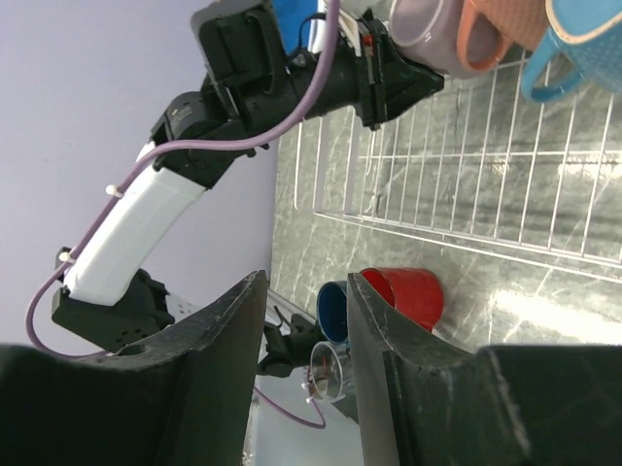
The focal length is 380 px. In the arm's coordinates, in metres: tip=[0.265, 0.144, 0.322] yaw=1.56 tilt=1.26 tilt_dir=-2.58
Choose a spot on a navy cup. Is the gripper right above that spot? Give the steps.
Navy cup: at (333, 311)
Where the gripper would land: right of the picture
Offset right in the picture ~ -0.358 m
Offset up in the picture ~ -0.081 m
Picture right, in the arm's axes = (cos(yaw), sin(yaw)) = (cos(1.56), sin(1.56)) = (0.011, 1.000)
Picture up, in the arm's axes = (-sin(yaw), cos(yaw)) = (-1.000, 0.011)
Move = offset right * picture right + offset up * picture up = -0.358 * (0.011, 1.000) + (-0.081) * (-1.000, 0.011) = (0.077, -0.359) m
Goal = tip + move = (0.265, 0.144) + (0.077, -0.359) = (0.342, -0.215) m
Distance to move = sqrt(0.077**2 + (-0.359)**2) = 0.367 m
Lined up (within 0.02 m)? 0.367 >= 0.02, so no
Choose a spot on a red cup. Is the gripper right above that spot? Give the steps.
Red cup: at (409, 291)
Where the gripper would land: right of the picture
Offset right in the picture ~ -0.206 m
Offset up in the picture ~ -0.038 m
Picture right, in the arm's axes = (cos(yaw), sin(yaw)) = (cos(1.56), sin(1.56)) = (0.011, 1.000)
Picture up, in the arm's axes = (-sin(yaw), cos(yaw)) = (-1.000, 0.011)
Move = offset right * picture right + offset up * picture up = -0.206 * (0.011, 1.000) + (-0.038) * (-1.000, 0.011) = (0.036, -0.206) m
Goal = tip + move = (0.265, 0.144) + (0.036, -0.206) = (0.301, -0.062) m
Distance to move = sqrt(0.036**2 + (-0.206)**2) = 0.209 m
Lined up (within 0.02 m)? 0.209 >= 0.02, so no
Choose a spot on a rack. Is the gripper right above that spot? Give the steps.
Rack: at (467, 175)
Where the gripper would land: right of the picture
Offset right in the picture ~ -0.166 m
Offset up in the picture ~ 0.099 m
Picture right, in the arm's axes = (cos(yaw), sin(yaw)) = (cos(1.56), sin(1.56)) = (0.011, 1.000)
Picture up, in the arm's axes = (-sin(yaw), cos(yaw)) = (-1.000, 0.011)
Move = offset right * picture right + offset up * picture up = -0.166 * (0.011, 1.000) + 0.099 * (-1.000, 0.011) = (-0.101, -0.165) m
Goal = tip + move = (0.265, 0.144) + (-0.101, -0.165) = (0.164, -0.021) m
Distance to move = sqrt((-0.101)**2 + (-0.165)**2) = 0.193 m
Lined up (within 0.02 m)? 0.193 >= 0.02, so no
